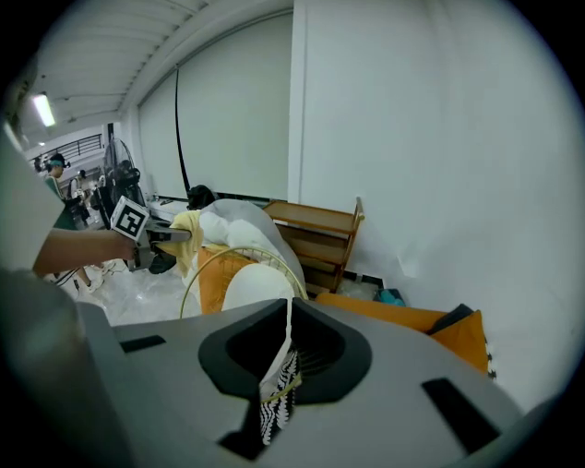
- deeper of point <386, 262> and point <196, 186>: point <196, 186>
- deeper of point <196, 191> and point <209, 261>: point <196, 191>
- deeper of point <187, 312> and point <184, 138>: point <184, 138>
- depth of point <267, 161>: 1.23 m
